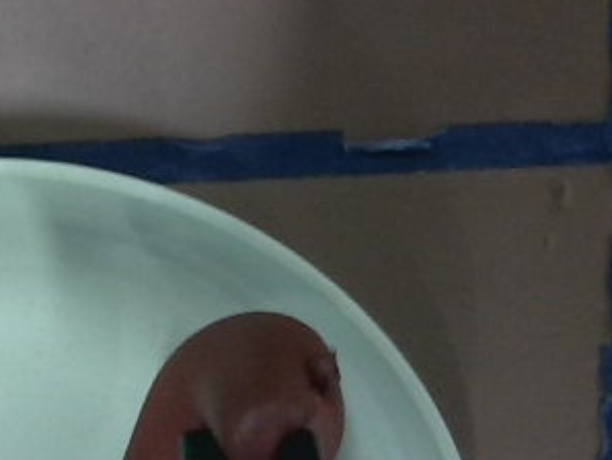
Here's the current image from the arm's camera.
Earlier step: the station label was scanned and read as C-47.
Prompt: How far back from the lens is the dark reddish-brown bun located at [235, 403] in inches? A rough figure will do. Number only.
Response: 6

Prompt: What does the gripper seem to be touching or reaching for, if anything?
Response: a rounded reddish-brown object

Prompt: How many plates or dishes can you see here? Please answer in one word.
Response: One

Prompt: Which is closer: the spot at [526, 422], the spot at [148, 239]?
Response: spot at [148, 239]

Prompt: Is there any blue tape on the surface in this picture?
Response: yes, there is

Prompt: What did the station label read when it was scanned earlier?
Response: C-47

